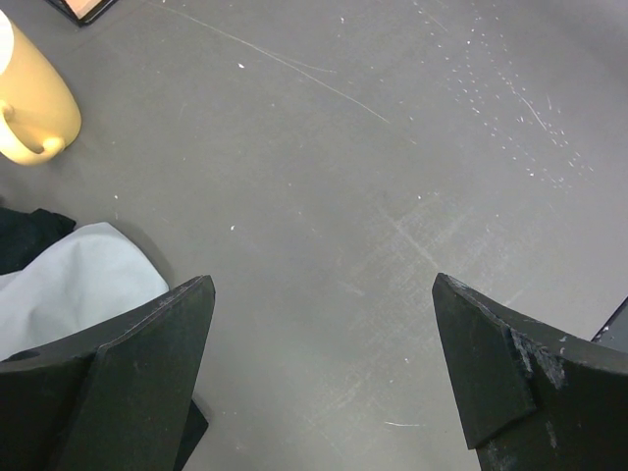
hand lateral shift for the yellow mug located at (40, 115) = Left 0.215 m.
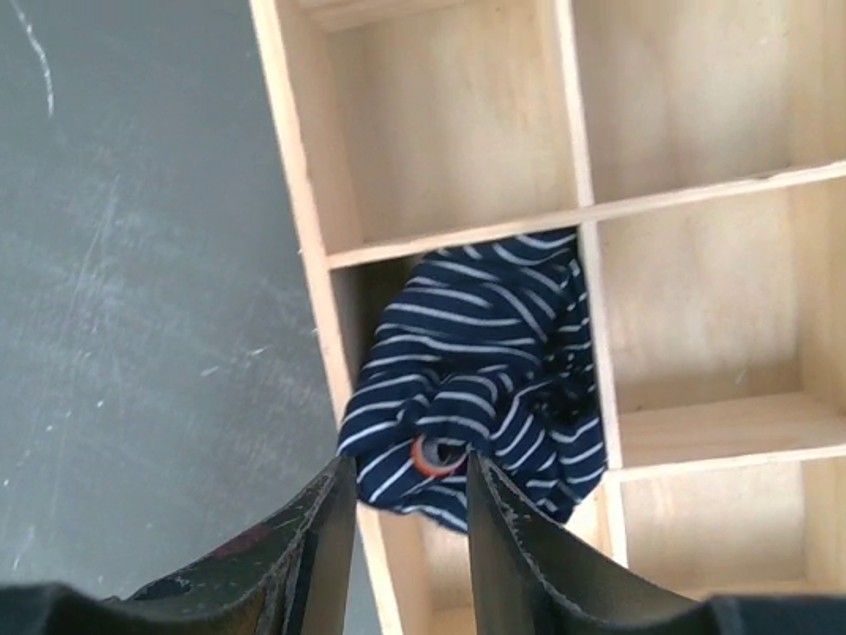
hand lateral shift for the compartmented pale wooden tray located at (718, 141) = Right 0.100 m.
